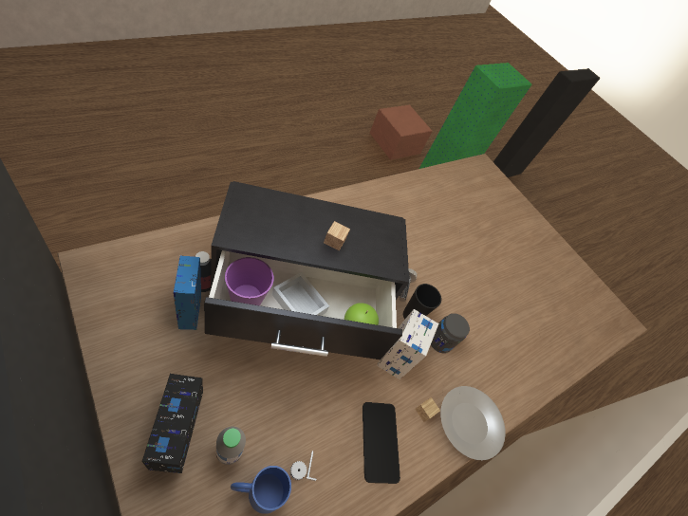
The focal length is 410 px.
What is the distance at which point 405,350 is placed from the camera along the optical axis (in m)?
0.900

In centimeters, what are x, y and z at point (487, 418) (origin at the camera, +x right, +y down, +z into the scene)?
(34.7, 38.9, 99.9)

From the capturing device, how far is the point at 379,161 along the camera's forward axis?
2817mm

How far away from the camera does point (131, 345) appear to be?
2.904ft

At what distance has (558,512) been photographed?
2.875ft

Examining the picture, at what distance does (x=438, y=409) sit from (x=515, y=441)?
123.8cm

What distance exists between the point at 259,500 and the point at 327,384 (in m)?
0.265

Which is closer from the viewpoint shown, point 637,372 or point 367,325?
point 367,325

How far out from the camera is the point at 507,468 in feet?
5.000

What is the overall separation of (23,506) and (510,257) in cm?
130.3

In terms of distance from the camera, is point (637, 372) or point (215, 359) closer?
point (215, 359)

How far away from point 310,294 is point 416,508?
4.129 feet

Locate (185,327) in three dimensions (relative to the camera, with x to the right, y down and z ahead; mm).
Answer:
(-359, 158, 926)

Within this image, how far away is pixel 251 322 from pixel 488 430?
0.639 m

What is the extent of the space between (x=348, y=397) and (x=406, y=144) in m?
2.194

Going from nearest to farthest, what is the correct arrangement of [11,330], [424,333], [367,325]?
[11,330] → [367,325] → [424,333]

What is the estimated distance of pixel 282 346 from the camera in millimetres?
740

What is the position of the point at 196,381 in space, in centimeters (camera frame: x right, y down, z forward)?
(-28.2, 23.7, 78.6)

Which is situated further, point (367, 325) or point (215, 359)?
point (215, 359)

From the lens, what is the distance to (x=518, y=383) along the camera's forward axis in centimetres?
108.4

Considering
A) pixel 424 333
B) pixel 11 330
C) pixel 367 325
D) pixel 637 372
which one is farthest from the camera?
pixel 637 372

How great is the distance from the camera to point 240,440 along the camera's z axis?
74.7 centimetres

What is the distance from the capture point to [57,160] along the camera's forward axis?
7.014 feet
